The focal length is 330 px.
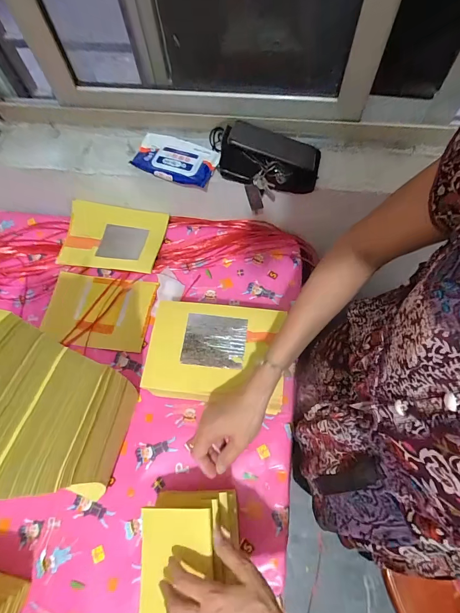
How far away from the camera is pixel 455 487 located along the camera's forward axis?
22.9 cm

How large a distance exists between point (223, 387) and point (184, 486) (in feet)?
0.662

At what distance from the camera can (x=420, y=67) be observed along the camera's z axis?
1.752 ft

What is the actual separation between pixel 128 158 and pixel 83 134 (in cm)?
12.6

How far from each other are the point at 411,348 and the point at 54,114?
83.4 centimetres

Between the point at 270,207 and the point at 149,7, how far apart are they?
424 millimetres

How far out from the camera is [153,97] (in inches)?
24.90

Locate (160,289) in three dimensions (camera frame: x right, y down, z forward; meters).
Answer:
(-0.151, -0.037, 0.707)

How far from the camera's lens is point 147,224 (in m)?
0.789

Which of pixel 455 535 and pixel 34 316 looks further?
pixel 34 316

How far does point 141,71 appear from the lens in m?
0.709

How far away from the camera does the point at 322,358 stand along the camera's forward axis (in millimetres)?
527

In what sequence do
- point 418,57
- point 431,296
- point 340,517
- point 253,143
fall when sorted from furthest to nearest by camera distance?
point 253,143
point 418,57
point 340,517
point 431,296

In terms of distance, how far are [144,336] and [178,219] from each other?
0.295 metres

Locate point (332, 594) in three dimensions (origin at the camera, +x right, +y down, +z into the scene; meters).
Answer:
(0.338, 0.953, 1.075)

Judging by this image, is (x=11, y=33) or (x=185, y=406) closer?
(x=185, y=406)

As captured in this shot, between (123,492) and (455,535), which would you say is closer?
(455,535)

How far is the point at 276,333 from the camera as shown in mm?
546

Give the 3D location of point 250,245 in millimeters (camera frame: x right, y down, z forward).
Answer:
(46, -139, 738)

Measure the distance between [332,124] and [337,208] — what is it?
6.08 inches

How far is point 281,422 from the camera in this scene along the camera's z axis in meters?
0.591

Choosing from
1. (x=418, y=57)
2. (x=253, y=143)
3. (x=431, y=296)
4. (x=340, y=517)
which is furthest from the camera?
(x=253, y=143)

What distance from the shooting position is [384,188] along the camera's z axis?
0.634m
